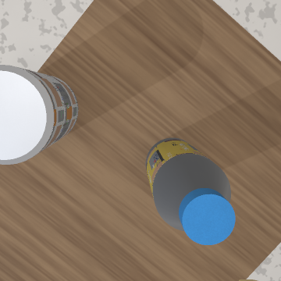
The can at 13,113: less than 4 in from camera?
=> nope
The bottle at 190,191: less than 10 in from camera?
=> yep
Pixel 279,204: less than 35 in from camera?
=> yep
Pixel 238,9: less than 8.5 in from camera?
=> nope
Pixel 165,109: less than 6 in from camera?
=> nope
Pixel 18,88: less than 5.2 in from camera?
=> nope
